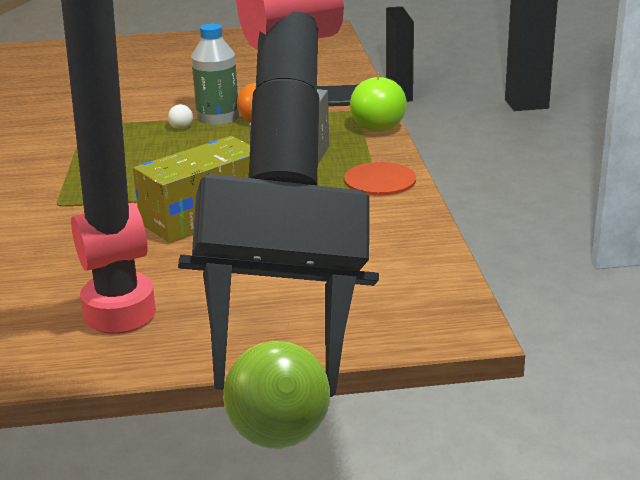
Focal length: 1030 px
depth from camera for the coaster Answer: Approximately 1.3 metres.
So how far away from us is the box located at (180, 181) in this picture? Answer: Approximately 1.1 metres.
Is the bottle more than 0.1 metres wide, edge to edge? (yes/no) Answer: No.
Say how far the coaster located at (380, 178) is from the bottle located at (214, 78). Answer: Approximately 0.3 metres.
